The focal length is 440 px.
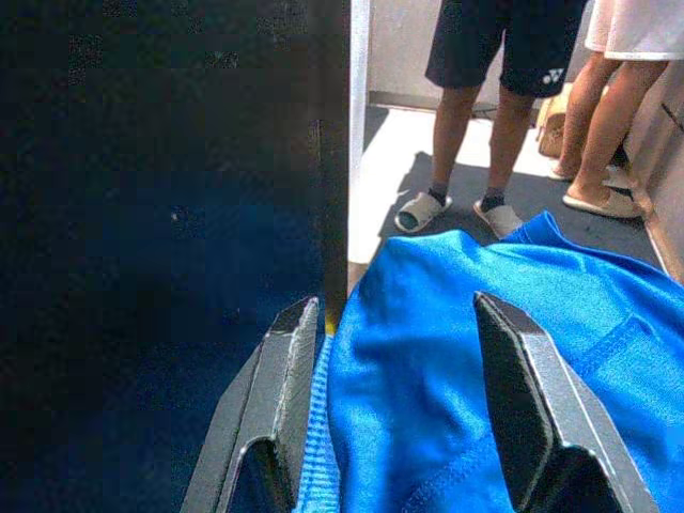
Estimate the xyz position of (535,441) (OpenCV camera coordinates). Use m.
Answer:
(0.033, 0.031, 0.072)

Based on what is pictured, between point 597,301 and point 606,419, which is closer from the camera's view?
point 606,419

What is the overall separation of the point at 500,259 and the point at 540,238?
2.77 inches

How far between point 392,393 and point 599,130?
1506 mm

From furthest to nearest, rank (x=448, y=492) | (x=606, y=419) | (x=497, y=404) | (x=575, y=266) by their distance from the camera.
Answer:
(x=575, y=266) → (x=448, y=492) → (x=497, y=404) → (x=606, y=419)

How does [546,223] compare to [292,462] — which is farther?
[546,223]

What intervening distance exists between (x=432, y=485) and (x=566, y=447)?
0.110m

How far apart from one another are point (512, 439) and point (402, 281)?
142mm

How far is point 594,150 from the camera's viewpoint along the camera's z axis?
4.626 ft

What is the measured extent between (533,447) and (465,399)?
0.335ft

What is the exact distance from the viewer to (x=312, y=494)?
0.641ft

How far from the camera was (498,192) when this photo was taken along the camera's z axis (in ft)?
4.468

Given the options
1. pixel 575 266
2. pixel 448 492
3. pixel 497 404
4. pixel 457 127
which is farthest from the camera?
pixel 457 127

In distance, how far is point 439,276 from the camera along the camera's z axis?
0.204 m

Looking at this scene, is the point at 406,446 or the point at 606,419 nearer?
the point at 606,419

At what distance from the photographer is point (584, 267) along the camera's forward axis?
21.7 centimetres

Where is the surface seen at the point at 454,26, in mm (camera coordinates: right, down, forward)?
(272, -558, 1037)

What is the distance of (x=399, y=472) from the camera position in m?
0.174

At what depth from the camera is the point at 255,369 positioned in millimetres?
84

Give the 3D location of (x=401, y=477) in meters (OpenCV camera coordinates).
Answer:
(0.024, 0.087, 0.172)

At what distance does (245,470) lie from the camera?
69mm

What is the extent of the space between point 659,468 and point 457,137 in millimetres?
1218

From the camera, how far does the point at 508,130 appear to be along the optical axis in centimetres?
122.8
